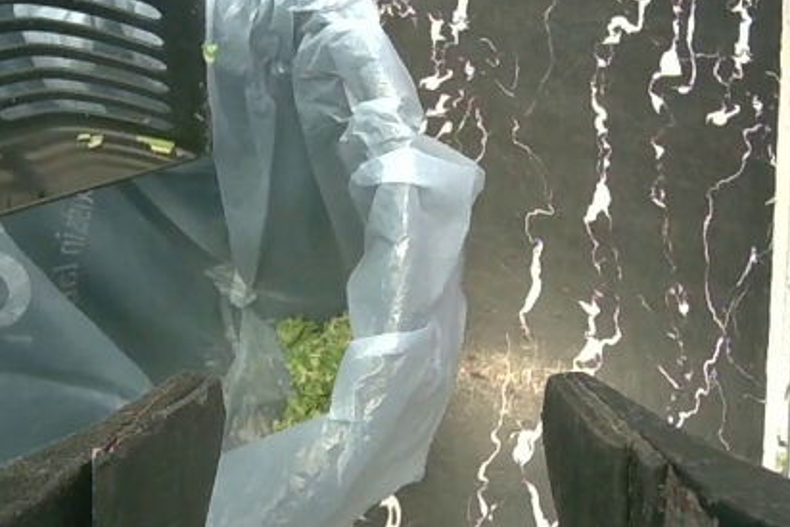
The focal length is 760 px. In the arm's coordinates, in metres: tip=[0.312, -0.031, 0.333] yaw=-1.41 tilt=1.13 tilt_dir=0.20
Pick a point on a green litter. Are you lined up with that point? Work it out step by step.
Green litter: at (313, 347)
Spot straight below the gripper: (378, 397)
Offset right in the picture ≈ -0.063 m
Offset up in the picture ≈ 0.056 m
Picture right, in the arm's axes = (cos(yaw), sin(yaw)) = (cos(-1.41), sin(-1.41)) = (0.160, -0.987)
Picture up, in the arm's axes = (-sin(yaw), cos(yaw)) = (0.987, 0.160)
Move = offset right · picture right + offset up · picture up = -0.063 · (0.160, -0.987) + 0.056 · (0.987, 0.160) = (0.045, 0.071) m
Target = tip + move = (0.312, -0.031) + (0.045, 0.071) = (0.357, 0.040) m
Distance to move = √(0.045² + 0.071²) = 0.084 m
Lined up (within 0.02 m)? 0.084 ≥ 0.02, so no
